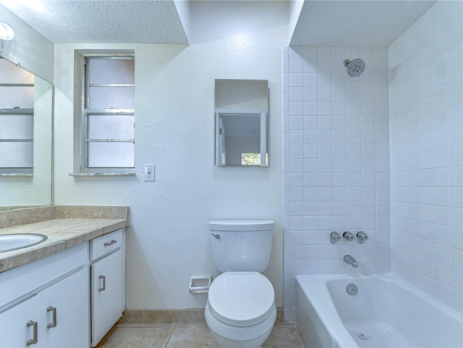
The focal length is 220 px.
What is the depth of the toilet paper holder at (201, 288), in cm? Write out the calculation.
Opposite edges: (188, 284), (211, 284)
Actual size ~ 16.5 cm
Size in pixels = 211 - 188 = 23 px
Distance from the camera = focal length * actual size / size in pixels = 220 * 16.5 / 23 = 157.8 cm
